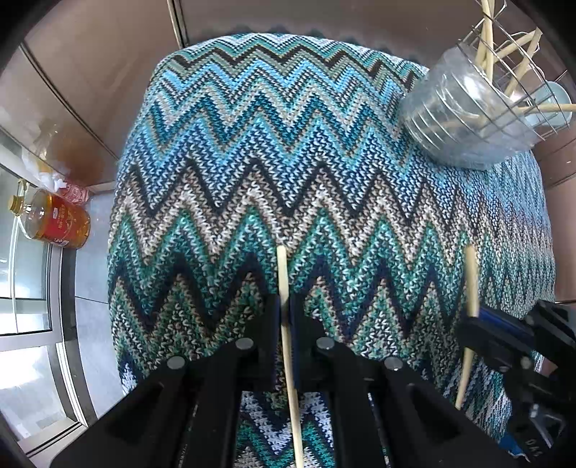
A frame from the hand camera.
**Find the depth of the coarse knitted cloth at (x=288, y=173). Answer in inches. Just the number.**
5.1

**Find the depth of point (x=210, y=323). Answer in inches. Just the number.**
4.4

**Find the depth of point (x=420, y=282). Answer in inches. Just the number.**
5.0

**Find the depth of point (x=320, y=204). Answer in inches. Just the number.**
5.1

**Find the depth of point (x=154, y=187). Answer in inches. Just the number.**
4.6

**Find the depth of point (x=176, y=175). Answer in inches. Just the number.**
4.7

